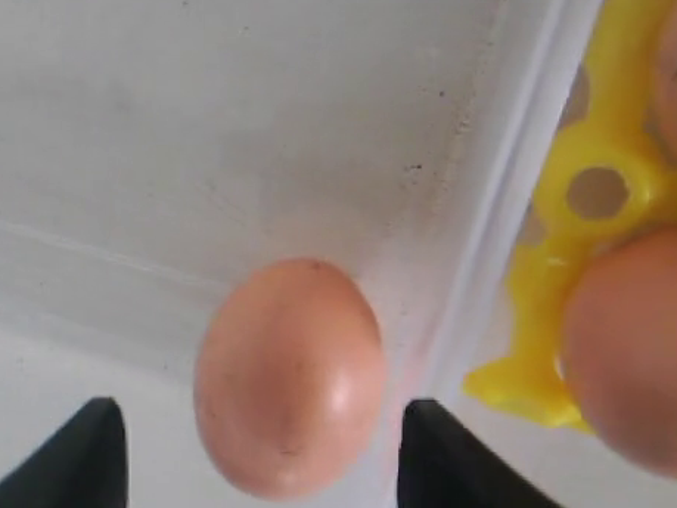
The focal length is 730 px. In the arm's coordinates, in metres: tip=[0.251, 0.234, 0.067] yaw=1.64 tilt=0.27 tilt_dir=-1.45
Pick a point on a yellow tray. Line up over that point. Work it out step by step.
Yellow tray: at (539, 301)
Where the gripper would land: (302, 375)
Error right in the picture ≈ 0.041 m
Error up in the picture ≈ 0.018 m
Picture right, in the arm's axes = (cos(yaw), sin(yaw)) = (cos(1.64), sin(1.64)) = (-0.069, 0.998)
Picture up, in the arm's axes = (-sin(yaw), cos(yaw)) = (-0.998, -0.069)
Move = error right × picture right + error up × picture up = 0.041 × (-0.069, 0.998) + 0.018 × (-0.998, -0.069) = (-0.021, 0.040) m
Target = tip + move = (0.251, 0.234) + (-0.021, 0.040) = (0.230, 0.274) m
Distance to move = √((-0.021)² + 0.040²) = 0.045 m
Lined up before the move (within 0.02 m)? 0.045 ≥ 0.02, so no
